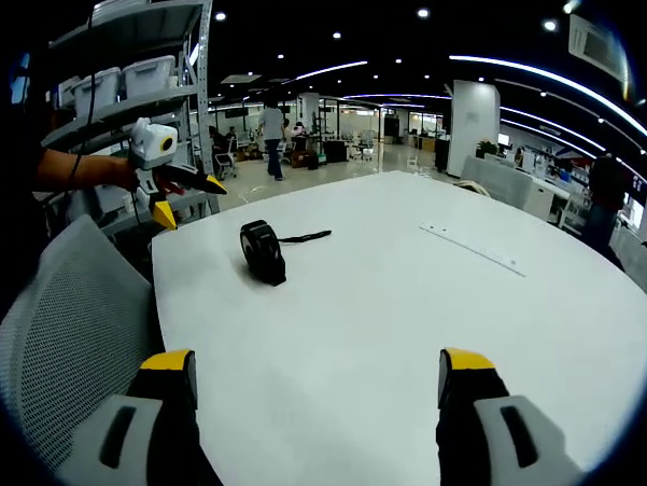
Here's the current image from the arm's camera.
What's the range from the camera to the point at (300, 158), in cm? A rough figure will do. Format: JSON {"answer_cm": 479}
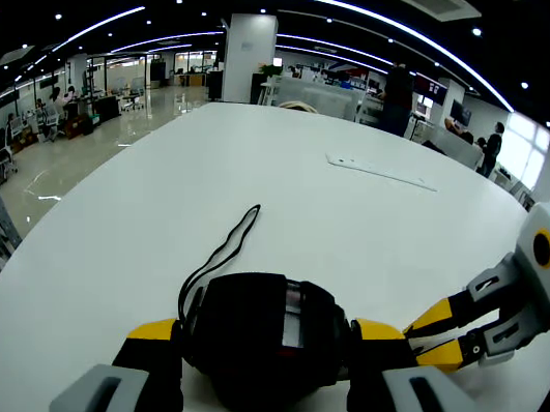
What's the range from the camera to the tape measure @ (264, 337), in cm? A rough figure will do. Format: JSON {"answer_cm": 7}
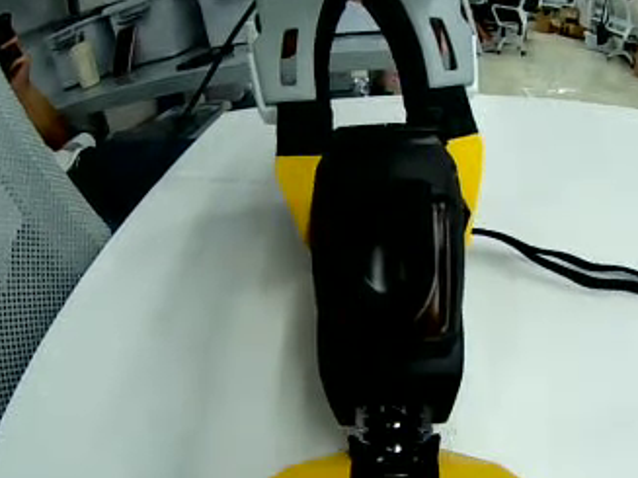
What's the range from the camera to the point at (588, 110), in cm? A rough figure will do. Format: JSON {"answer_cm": 38}
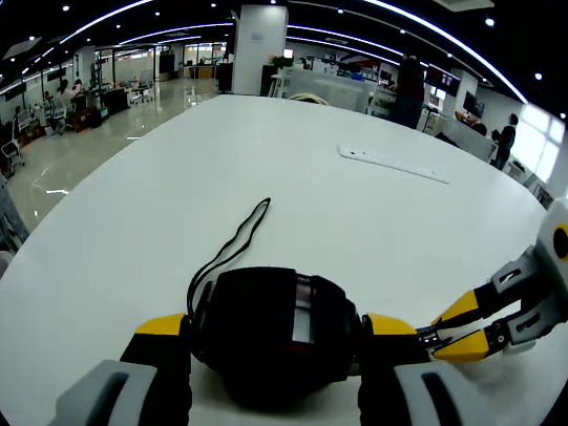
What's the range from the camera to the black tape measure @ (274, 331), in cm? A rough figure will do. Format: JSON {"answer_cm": 7}
